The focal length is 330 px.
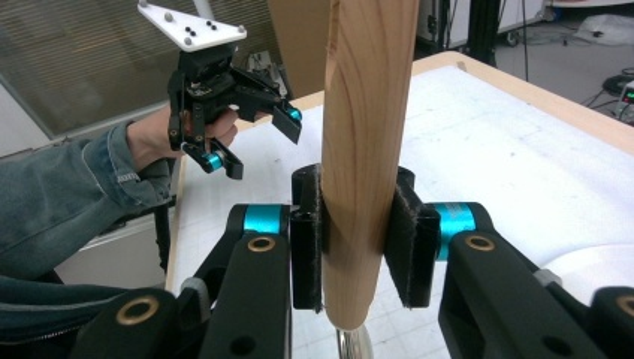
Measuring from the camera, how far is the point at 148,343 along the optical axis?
48 millimetres

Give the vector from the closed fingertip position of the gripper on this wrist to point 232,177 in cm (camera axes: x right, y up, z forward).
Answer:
(-8.4, 0.8, 17.4)

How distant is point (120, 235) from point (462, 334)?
1706mm

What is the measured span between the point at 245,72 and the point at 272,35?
2.24 m

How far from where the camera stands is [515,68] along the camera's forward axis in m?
1.89

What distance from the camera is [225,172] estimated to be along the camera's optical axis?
0.49 metres

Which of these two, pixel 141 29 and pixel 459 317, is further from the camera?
pixel 141 29

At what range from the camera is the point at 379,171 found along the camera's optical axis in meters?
0.08

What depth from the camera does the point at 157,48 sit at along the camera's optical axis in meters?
2.33

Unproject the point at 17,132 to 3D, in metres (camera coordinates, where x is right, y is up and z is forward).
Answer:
(-2.202, 0.339, 2.369)

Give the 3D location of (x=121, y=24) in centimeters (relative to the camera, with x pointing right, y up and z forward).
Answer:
(-132.9, 104.7, 219.2)

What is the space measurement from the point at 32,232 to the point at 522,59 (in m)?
2.35

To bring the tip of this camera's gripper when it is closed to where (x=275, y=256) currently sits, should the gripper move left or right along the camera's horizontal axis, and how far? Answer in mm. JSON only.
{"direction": "left", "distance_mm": 17}

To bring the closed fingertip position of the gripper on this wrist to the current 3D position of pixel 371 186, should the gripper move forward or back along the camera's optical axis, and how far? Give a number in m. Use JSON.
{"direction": "back", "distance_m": 0.028}

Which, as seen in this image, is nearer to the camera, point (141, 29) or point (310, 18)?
point (310, 18)

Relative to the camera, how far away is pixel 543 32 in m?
2.17

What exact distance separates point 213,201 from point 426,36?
2112 millimetres

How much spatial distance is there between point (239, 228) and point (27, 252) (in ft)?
1.42

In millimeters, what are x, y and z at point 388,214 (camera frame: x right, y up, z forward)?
(20, -10, 92)

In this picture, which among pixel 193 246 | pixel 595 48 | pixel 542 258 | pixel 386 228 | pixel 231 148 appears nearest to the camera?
pixel 386 228

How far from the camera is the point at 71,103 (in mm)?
2379

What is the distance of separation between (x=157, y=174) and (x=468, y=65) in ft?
1.91

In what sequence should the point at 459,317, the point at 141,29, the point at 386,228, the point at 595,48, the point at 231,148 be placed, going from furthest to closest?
the point at 141,29, the point at 595,48, the point at 231,148, the point at 386,228, the point at 459,317

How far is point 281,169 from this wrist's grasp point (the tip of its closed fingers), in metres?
0.35

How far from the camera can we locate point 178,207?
444 mm

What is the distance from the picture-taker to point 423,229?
0.256 feet

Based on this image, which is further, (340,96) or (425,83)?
(425,83)
